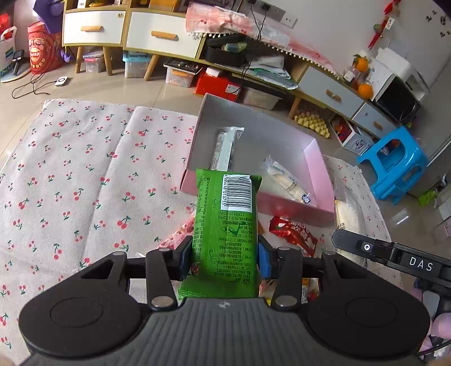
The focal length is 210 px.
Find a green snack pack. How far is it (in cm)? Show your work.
Location: (227, 225)
Edges: (193, 233), (257, 240)
Size in the image = √((257 - 193)² + (240 - 233)²) = 64 px
True size ≈ 4.0 cm
Depth = focal length × true size / size in the image = 210 × 4.0 / 64 = 13.1 cm
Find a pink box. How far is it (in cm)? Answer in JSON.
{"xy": [318, 180], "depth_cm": 37.5}
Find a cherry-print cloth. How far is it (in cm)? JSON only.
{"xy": [70, 183], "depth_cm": 22.2}
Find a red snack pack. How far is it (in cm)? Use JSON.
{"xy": [293, 232], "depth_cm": 27.3}
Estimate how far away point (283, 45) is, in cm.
81.2
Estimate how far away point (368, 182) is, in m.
1.183
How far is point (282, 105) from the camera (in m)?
1.245
